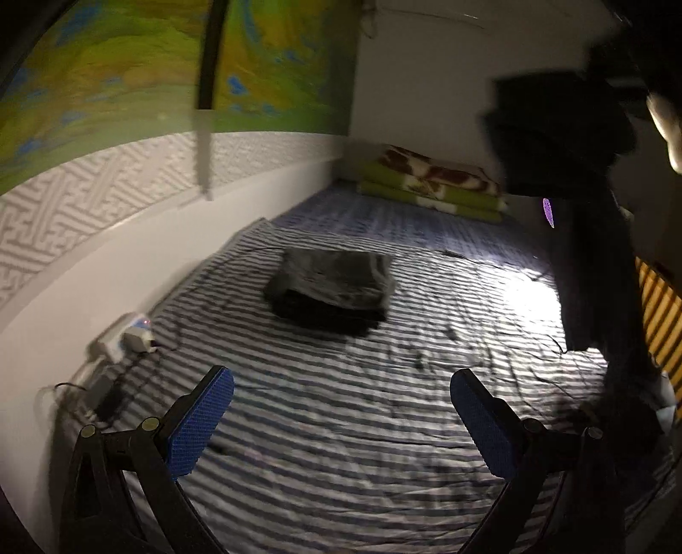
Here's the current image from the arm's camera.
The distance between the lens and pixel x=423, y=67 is 129.1 cm.
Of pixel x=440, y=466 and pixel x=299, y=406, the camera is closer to pixel x=440, y=466.
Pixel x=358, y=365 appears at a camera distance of 46.7 cm.
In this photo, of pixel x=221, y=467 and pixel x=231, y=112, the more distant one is pixel x=231, y=112.
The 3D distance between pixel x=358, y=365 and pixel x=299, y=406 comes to 13.7 cm.
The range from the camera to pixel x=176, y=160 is 42.3 cm.
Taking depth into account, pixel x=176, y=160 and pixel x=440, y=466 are 73.3 cm apart.
